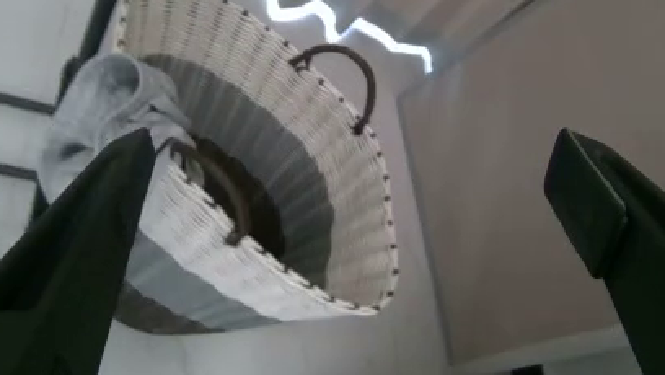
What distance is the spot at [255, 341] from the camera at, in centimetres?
The spot at [255, 341] is at a depth of 104.6 cm.
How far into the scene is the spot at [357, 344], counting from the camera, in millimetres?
Looking through the camera, the spot at [357, 344] is about 1176 mm away.
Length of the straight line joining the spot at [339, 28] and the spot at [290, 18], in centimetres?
The direct distance between the spot at [339, 28] and the spot at [290, 18] works out to 16.3 cm.
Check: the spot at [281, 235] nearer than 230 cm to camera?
Yep
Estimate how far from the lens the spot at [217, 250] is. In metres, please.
In this image, the depth of the spot at [217, 250] is roughly 0.622 m.
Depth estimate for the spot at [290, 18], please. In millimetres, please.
The distance between the lens and the spot at [290, 18] is 1496 mm.
